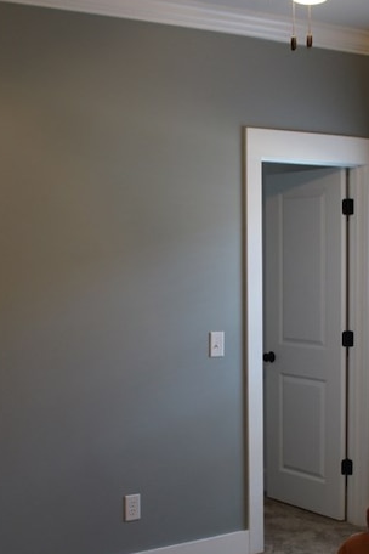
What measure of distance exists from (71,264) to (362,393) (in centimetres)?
188

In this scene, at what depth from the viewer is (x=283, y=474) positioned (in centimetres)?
570

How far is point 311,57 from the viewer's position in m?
4.97

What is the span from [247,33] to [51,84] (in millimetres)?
1078

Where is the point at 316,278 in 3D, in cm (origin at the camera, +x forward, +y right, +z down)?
(540, 75, 1)

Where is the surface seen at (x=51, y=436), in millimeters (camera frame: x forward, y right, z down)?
(4228, -587, 708)

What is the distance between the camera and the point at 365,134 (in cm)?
516

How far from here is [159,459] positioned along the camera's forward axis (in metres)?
4.51

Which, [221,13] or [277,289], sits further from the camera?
[277,289]

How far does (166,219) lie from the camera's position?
4.53 metres

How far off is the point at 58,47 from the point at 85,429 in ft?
5.49

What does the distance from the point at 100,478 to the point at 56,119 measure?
1609 millimetres

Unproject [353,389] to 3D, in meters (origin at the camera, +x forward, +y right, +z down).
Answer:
(5.22, 0.94, 0.62)

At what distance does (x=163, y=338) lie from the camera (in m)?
4.52

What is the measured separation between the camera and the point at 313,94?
497 centimetres

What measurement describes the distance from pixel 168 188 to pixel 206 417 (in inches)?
44.1

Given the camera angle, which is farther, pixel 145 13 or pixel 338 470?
pixel 338 470

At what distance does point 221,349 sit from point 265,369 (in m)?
1.20

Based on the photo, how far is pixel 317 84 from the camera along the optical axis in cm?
498

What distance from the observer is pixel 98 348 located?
4345 mm
